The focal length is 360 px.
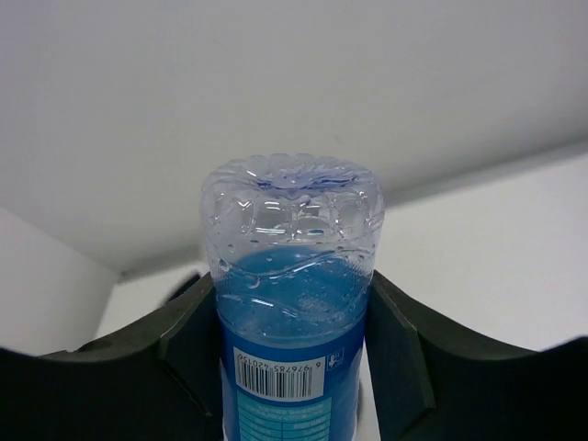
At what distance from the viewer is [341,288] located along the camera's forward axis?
10.8 centimetres

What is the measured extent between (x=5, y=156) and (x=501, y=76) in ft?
2.910

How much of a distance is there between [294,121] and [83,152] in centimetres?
40.9

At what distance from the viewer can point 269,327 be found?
0.338 feet

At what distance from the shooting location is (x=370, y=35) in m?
0.476

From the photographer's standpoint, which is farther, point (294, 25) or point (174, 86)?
point (174, 86)

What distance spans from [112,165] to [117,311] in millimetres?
367

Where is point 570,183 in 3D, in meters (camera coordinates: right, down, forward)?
(0.398, -0.062, 0.528)

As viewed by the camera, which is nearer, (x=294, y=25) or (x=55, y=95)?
(x=294, y=25)

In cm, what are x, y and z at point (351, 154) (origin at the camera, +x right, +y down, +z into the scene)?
(8.9, -12.4, 63.7)

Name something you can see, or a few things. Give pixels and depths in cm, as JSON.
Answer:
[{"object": "bottle", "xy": [292, 304], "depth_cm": 10.4}]

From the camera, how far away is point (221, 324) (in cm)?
11.6

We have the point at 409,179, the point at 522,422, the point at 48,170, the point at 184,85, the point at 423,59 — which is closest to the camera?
the point at 522,422

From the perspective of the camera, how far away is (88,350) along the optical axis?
7.0cm

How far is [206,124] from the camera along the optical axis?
60.6cm

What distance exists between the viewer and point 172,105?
1.898 ft

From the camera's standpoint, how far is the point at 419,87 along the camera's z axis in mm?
530

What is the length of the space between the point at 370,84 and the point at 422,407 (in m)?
0.524
